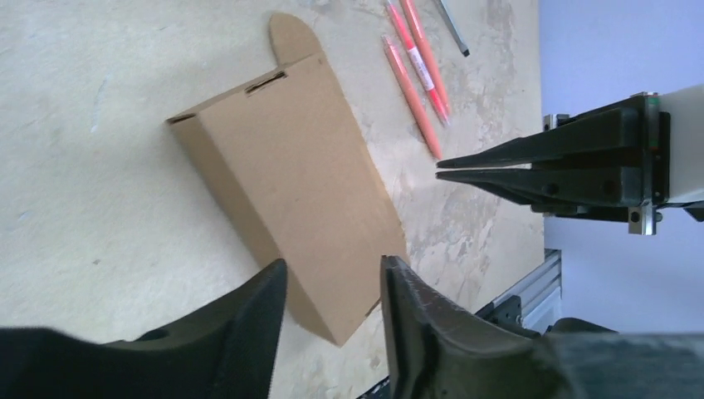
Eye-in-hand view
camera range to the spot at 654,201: 19.5cm
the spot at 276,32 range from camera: 26.4cm
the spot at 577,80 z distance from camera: 60.9cm
